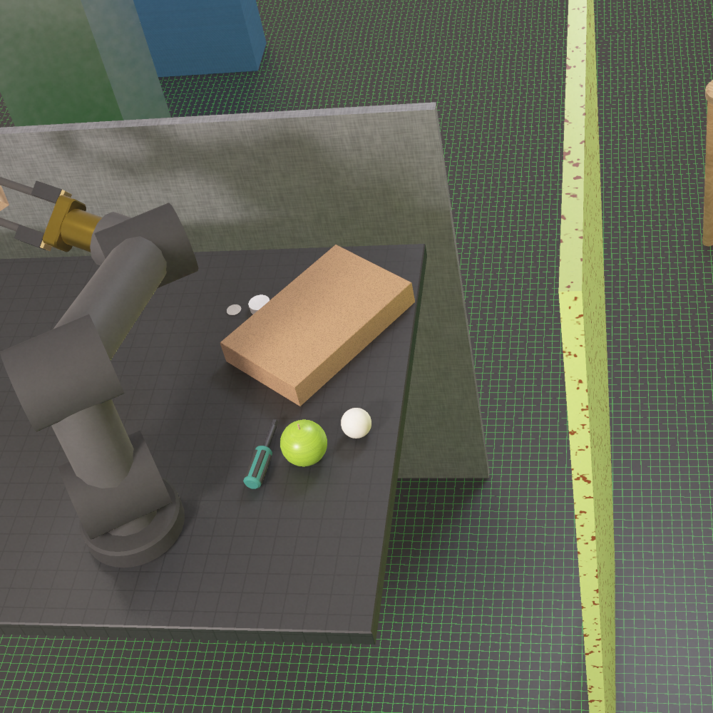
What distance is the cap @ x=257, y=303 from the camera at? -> ~2.06m
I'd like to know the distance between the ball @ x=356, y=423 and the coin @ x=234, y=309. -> ~0.36m
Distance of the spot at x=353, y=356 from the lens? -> ~1.96m
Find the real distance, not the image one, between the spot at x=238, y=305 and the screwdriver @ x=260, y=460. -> ~0.35m
